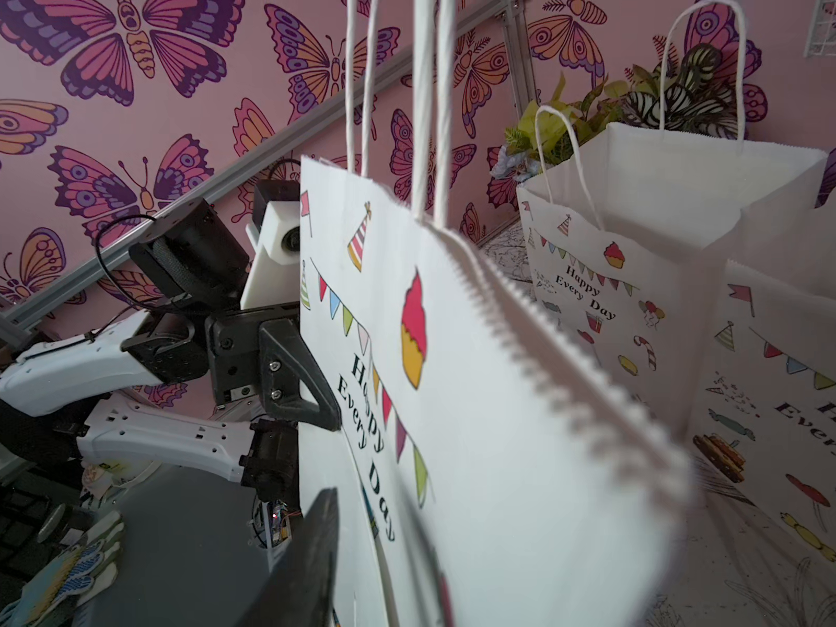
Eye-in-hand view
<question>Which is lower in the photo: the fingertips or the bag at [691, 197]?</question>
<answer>the fingertips</answer>
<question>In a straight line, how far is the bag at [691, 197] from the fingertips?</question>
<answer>44.7 centimeters</answer>
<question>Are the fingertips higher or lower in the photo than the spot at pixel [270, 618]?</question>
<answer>higher</answer>
